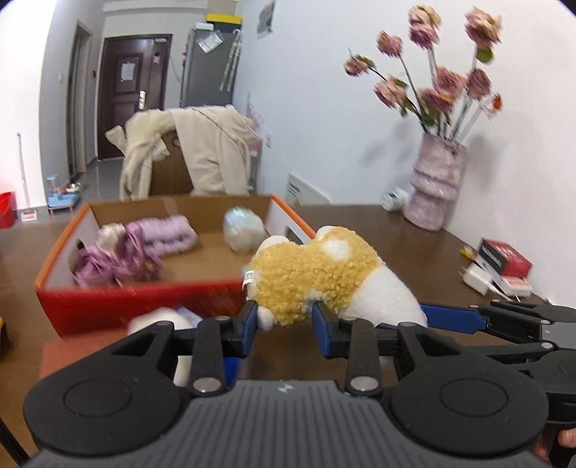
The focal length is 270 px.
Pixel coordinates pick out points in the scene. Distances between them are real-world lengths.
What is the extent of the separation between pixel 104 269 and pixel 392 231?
21.83 inches

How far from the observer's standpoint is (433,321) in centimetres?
18.1

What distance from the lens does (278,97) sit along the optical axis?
5.094 feet

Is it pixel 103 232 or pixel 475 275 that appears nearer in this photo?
pixel 103 232

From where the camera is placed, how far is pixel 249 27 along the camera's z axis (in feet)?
6.417

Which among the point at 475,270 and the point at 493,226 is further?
the point at 493,226

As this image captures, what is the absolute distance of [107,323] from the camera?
206 mm

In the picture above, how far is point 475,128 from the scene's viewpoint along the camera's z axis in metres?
0.522

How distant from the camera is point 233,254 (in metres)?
0.397

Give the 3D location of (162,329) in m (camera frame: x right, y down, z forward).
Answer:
(-0.045, 0.032, 0.086)

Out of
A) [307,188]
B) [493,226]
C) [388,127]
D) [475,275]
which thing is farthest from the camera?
[307,188]

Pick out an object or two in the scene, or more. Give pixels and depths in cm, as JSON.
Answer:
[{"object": "open orange cardboard box", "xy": [144, 298], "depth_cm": 20.9}, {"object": "white charger", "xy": [477, 279], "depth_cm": 39.2}, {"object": "beige coat", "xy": [201, 152], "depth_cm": 92.1}, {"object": "pale fluffy ball", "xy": [243, 226], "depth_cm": 38.6}]

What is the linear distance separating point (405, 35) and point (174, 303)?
3.214 ft

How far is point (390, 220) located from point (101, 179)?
340.4 centimetres

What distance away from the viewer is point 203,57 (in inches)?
85.52

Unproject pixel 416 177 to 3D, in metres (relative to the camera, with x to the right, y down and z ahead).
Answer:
(0.320, -0.156, 0.603)

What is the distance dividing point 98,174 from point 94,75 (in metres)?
1.637

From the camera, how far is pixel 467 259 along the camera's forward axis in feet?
1.669
